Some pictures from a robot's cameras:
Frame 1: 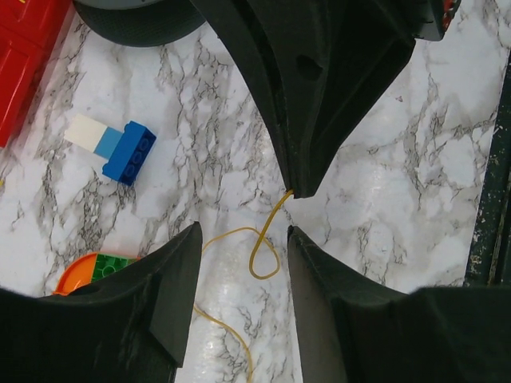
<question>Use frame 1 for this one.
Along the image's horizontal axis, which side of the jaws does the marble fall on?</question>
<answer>right</answer>
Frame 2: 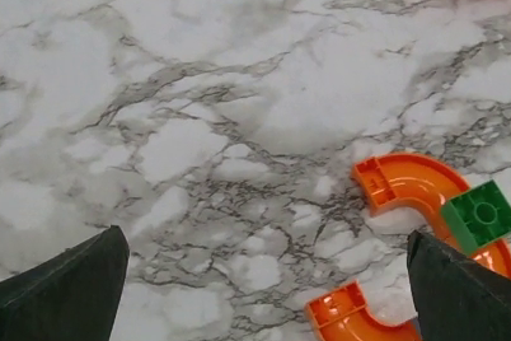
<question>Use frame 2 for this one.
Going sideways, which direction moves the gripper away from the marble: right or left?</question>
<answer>right</answer>
